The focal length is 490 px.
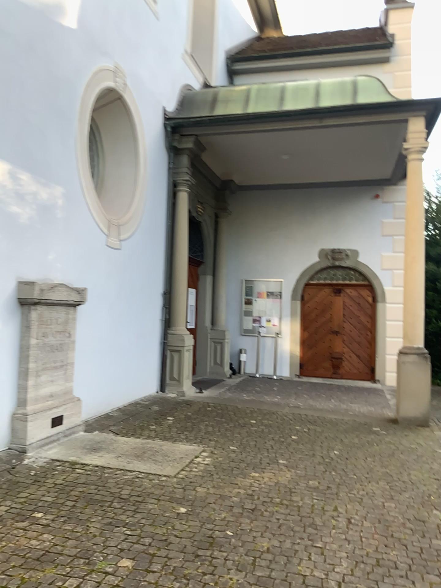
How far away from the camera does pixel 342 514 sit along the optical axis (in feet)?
11.2

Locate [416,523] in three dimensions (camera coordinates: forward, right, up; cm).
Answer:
(332, 134, -161)

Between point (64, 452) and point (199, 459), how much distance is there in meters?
1.27

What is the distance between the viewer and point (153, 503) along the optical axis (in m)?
3.52

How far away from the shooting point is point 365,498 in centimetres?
377

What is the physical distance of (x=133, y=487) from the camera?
3830mm

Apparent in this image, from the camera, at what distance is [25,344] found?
4816 millimetres

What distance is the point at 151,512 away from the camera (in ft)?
11.0

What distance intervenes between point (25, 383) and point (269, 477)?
251 cm

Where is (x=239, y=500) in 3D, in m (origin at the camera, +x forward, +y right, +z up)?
(3.63, 0.14, -1.59)

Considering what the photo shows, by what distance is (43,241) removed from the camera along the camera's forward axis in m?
4.97

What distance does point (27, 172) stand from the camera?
15.5 ft

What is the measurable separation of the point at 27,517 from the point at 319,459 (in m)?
2.80

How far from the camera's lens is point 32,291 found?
484 centimetres

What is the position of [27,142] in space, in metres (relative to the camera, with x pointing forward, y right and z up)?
(4.72, -1.86, 1.40)
